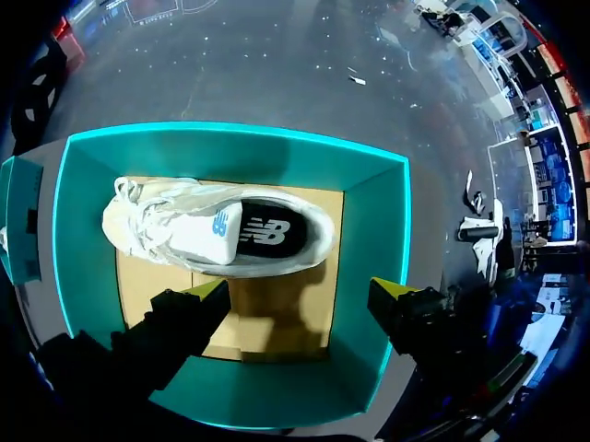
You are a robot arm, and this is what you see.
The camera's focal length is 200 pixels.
Give me the depth of the shoe at (221, 237).
A. 103 mm B. 155 mm
Answer: B.
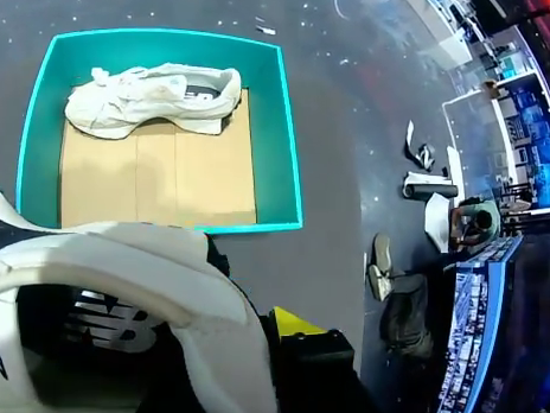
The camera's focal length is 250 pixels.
Give me the depth of point (373, 163).
A. 1805 mm B. 1218 mm C. 2677 mm D. 3969 mm
Answer: A.
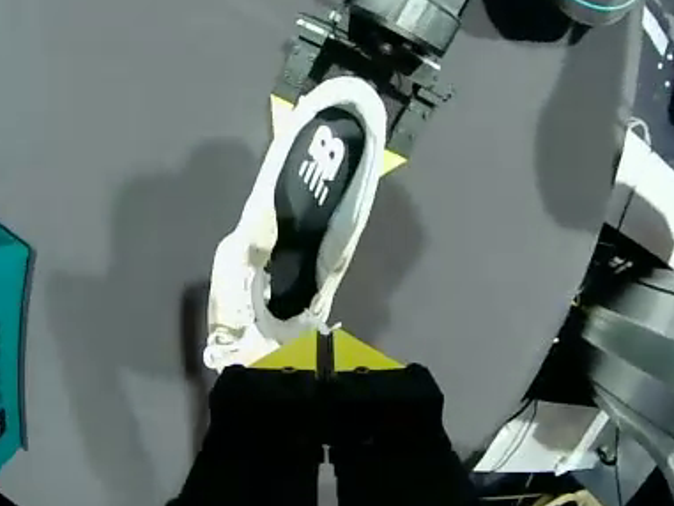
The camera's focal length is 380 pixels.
Give me the depth of the shoe at (305, 223).
A. 932 mm B. 543 mm C. 317 mm D. 185 mm
Answer: C.
